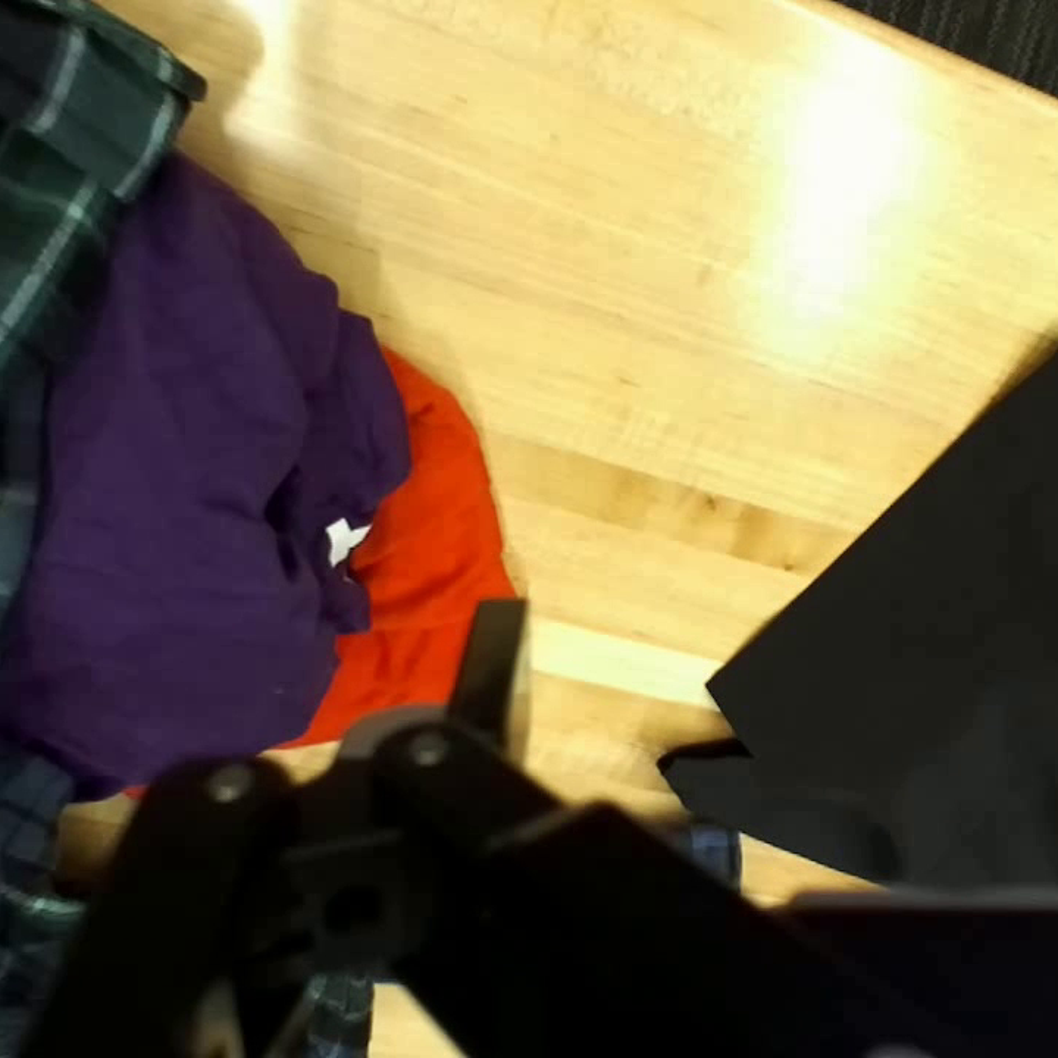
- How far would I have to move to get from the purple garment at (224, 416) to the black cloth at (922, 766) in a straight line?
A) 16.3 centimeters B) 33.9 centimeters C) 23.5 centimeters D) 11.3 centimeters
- B
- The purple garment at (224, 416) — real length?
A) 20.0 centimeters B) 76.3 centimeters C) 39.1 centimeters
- A
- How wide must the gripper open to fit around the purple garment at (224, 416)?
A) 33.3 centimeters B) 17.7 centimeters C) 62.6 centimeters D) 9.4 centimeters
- D
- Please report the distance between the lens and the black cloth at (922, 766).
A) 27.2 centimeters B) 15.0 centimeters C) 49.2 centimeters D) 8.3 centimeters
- C
